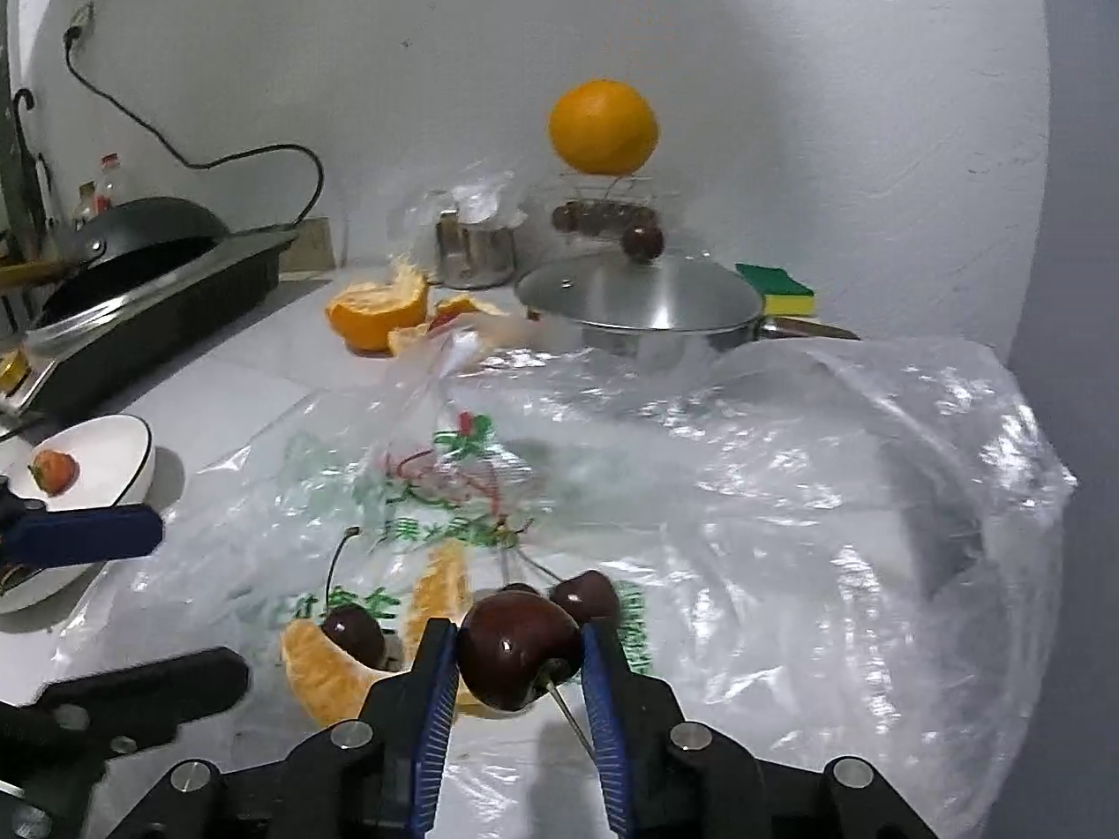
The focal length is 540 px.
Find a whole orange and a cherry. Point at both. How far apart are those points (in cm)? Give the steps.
Whole orange: at (602, 121), depth ≈ 36.6 cm
Cherry: at (518, 643), depth ≈ 11.2 cm
Offset across the image ≈ 34.1 cm
Depth offset = 36.6 - 11.2 = 25.4 cm
Total distance = √(offset across the image² + depth offset²) = √(34.1² + 25.4²) = 42.5 cm
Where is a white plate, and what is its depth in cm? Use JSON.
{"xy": [111, 448], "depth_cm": 31.8}
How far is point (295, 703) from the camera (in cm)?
18.9
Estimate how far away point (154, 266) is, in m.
0.485
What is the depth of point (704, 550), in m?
0.201
